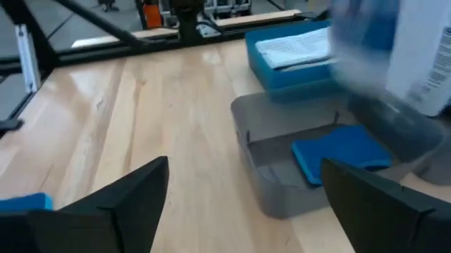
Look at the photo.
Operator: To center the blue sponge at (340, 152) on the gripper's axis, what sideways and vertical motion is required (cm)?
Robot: Right 13.6 cm, down 7.6 cm.
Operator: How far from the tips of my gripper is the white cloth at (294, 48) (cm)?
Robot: 39.3 cm.
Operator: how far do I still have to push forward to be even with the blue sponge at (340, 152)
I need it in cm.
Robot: 16.7 cm.
